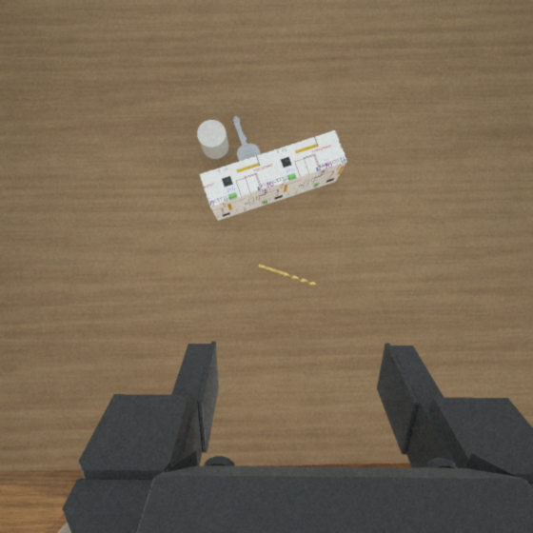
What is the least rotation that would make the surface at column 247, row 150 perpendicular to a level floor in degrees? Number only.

90

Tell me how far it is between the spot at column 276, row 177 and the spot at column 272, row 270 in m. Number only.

0.09

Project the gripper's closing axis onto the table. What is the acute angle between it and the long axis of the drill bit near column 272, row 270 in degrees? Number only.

18

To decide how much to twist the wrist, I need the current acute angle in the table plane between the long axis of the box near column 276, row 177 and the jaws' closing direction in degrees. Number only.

19

